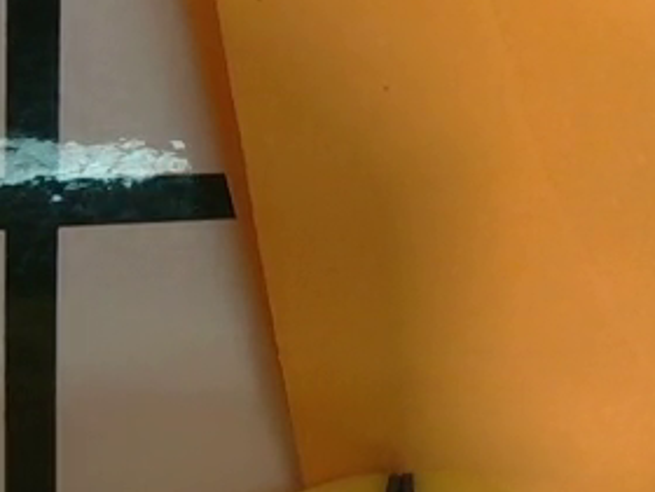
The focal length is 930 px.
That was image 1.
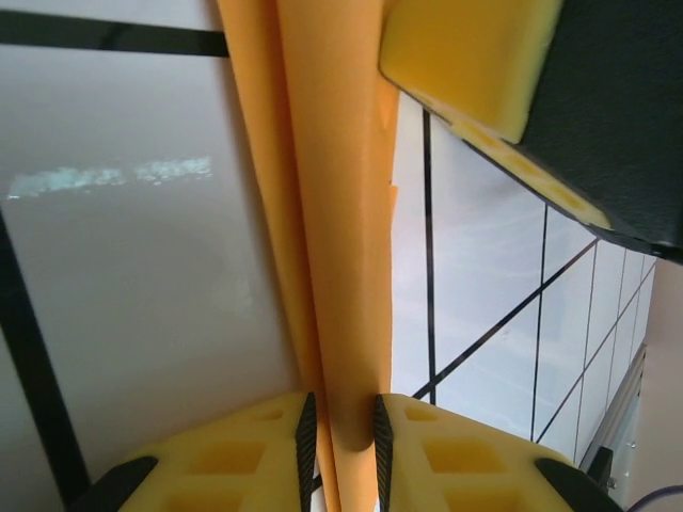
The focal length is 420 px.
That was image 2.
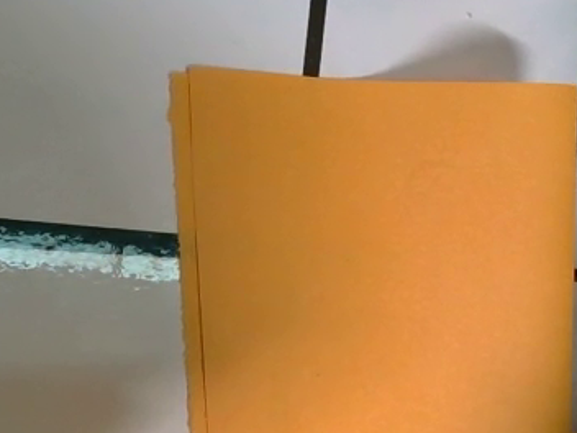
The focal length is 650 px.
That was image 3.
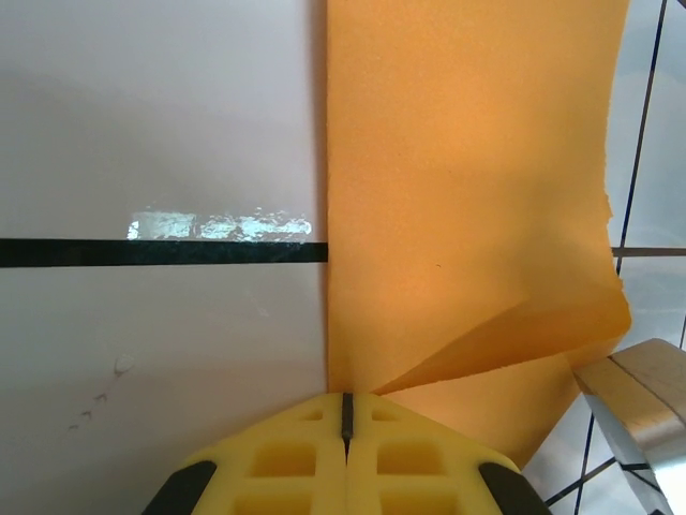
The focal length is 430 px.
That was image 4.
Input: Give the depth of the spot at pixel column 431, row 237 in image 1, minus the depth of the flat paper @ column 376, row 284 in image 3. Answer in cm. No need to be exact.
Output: -4 cm
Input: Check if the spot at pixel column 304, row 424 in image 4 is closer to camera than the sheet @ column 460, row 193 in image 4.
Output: yep
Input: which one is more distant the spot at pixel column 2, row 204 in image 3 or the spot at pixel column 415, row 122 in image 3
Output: the spot at pixel column 415, row 122 in image 3
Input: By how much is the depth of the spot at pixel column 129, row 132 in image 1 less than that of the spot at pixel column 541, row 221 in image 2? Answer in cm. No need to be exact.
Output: 12 cm
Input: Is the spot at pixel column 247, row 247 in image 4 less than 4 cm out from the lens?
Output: nope
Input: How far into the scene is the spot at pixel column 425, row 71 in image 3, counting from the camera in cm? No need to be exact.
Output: 14 cm
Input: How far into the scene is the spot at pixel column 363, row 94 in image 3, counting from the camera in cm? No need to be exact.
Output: 12 cm
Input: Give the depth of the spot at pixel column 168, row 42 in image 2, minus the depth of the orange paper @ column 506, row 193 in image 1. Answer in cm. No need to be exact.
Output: -3 cm
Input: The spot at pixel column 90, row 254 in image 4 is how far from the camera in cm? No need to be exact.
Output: 6 cm
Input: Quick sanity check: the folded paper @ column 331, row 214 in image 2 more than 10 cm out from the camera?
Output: nope
